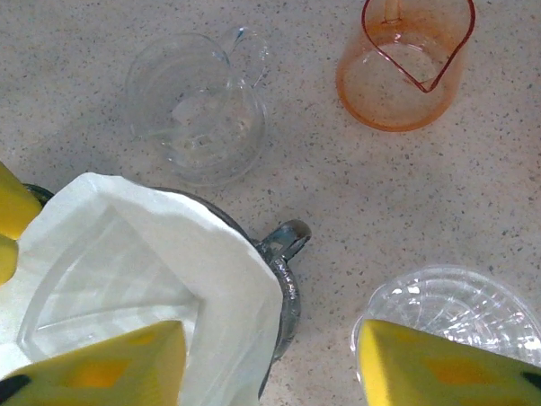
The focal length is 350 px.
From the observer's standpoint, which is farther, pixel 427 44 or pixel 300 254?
pixel 427 44

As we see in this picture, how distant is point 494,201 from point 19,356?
327 mm

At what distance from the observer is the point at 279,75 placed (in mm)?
342

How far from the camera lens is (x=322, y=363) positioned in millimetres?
275

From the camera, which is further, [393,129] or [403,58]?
[403,58]

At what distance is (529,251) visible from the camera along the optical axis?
277 millimetres

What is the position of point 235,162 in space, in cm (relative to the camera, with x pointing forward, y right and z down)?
(32.6, -3.2, -3.8)

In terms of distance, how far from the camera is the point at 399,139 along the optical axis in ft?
1.025

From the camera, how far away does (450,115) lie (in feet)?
1.024

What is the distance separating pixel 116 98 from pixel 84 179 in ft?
0.871

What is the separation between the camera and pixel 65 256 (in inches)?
5.44

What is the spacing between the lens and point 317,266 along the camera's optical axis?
294mm

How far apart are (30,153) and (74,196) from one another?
0.949ft

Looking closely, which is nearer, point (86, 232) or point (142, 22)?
point (86, 232)

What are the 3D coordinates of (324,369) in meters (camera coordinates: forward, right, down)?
(0.274, 0.043, 0.131)

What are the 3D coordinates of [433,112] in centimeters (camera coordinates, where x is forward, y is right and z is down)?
(31.2, 14.4, -8.0)

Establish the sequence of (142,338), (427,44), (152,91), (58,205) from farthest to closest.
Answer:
(152,91) → (427,44) → (58,205) → (142,338)

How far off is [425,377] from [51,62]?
17.99 inches

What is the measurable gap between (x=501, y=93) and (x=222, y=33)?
271 mm

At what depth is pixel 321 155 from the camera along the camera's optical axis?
0.317 metres

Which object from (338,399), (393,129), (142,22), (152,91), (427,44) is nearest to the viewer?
(338,399)

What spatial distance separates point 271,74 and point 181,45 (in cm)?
10.3

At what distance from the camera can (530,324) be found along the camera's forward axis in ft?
0.706
